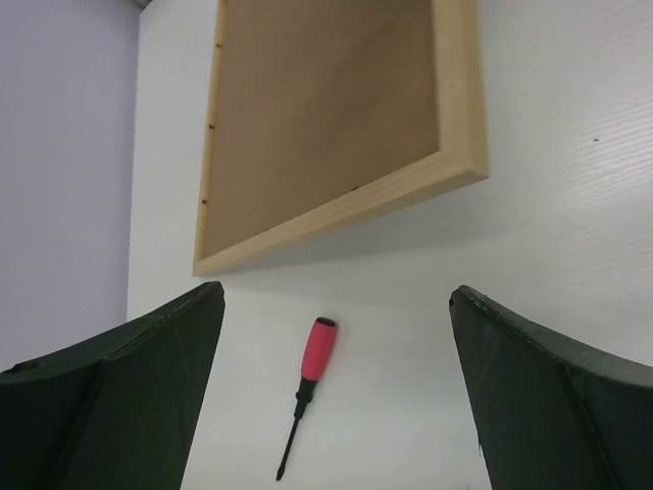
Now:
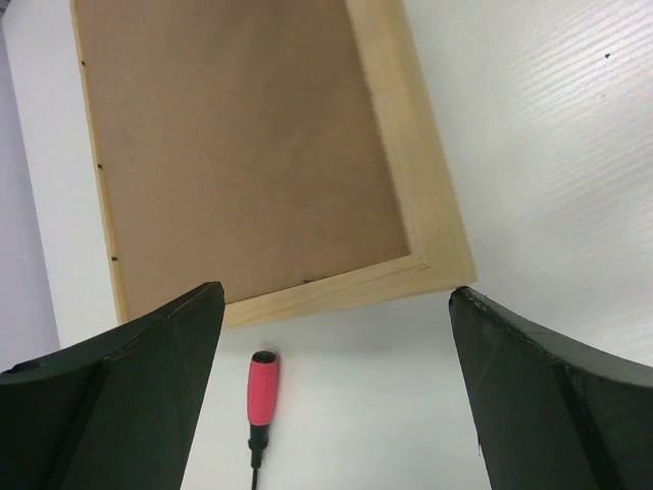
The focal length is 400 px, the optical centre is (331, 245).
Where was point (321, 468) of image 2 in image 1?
[359, 424]
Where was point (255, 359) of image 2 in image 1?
[318, 321]
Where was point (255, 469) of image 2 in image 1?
[297, 419]
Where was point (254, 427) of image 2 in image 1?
[305, 380]
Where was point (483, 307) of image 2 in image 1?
on the gripper
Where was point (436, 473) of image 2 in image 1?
[464, 436]
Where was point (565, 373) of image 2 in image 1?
on the gripper
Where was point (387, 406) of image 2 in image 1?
[429, 375]
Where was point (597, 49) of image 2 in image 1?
out of view
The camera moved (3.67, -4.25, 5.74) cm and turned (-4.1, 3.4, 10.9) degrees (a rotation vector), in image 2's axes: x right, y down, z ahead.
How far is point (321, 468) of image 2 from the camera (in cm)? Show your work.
Match in image 1: (359, 424)
Lens distortion: small
With the camera's turn undone = (359, 424) rotated by (4.1, -3.4, -10.9) degrees = (364, 384)
Shift in y = 384 - 468 = -84 px
Pixels from centre = 384 - 245 = 139 px
Depth = (focal length · move down - pixels from centre · move ahead) / shift = (400 · (-4.25) - 139 · 5.74) / (-84) = (-1700 - 797.86) / (-84) = -2497.86 / (-84) = 29.7 cm
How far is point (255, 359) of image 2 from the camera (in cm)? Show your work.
Match in image 1: (318, 321)
Lens distortion: small
With the camera's turn undone = (318, 321) rotated by (4.1, -3.4, -10.9) degrees = (306, 295)
Shift in y = 295 - 359 = -64 px
Pixels from centre = 295 - 245 = 50 px
Depth = (focal length · move down - pixels from centre · move ahead) / shift = (400 · (-4.25) - 50 · 5.74) / (-64) = (-1700 - 287) / (-64) = -1987 / (-64) = 31.0 cm
